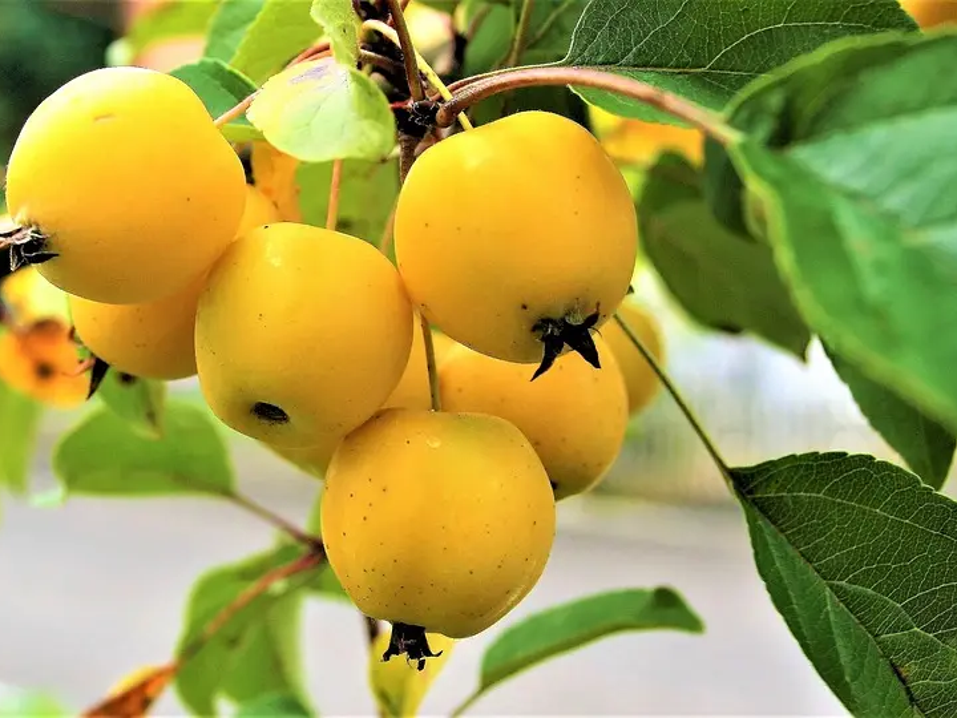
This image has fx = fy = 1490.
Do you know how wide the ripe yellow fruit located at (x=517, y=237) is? approx. 27 mm
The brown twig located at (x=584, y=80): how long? approx. 32 mm
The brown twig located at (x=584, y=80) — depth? approx. 164 mm
